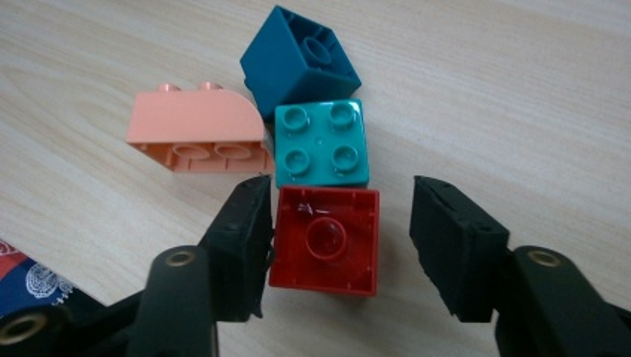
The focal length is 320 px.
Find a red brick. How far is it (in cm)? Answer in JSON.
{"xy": [325, 241], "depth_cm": 10.5}
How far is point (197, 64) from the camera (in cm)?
15.2
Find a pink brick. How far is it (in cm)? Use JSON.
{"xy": [195, 127], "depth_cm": 10.6}
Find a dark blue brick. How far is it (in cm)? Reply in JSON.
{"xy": [298, 60], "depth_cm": 11.2}
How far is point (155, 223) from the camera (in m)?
0.129
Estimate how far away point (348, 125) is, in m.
0.112
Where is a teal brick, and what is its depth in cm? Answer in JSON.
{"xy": [320, 142], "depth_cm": 11.2}
